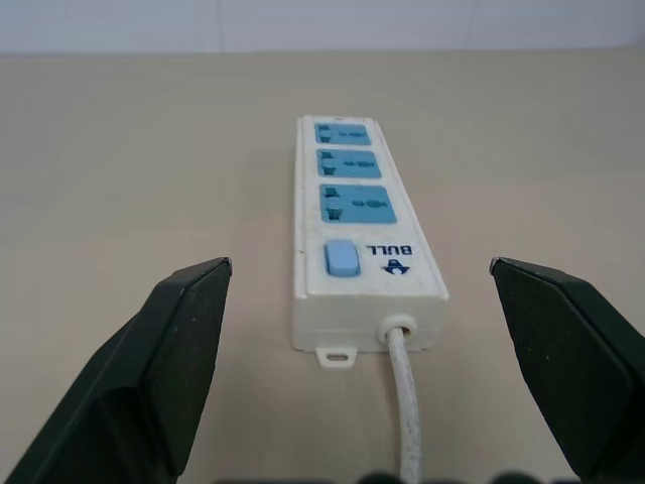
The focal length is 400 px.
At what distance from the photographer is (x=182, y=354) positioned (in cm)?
7.0

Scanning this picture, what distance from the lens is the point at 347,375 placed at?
16.6cm

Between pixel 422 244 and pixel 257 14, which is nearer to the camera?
pixel 422 244

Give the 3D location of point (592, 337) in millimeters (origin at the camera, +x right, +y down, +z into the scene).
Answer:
(45, 16, 66)

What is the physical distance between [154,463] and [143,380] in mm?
18

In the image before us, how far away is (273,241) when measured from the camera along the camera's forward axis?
0.742 ft

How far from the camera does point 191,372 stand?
7.4 cm

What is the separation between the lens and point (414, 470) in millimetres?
125

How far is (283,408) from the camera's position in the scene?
153 mm

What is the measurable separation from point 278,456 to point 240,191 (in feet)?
0.56

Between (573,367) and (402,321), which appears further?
(402,321)

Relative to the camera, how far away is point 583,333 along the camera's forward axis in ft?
0.22

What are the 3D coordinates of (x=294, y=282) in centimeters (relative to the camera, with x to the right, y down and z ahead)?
(-1.0, 1.5, 14.7)

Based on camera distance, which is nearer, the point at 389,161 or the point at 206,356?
the point at 206,356

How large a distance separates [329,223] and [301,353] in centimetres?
5.8

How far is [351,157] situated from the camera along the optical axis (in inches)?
8.80

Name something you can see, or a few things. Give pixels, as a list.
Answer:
- thin white cord (408, 404)

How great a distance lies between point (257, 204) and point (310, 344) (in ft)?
0.39
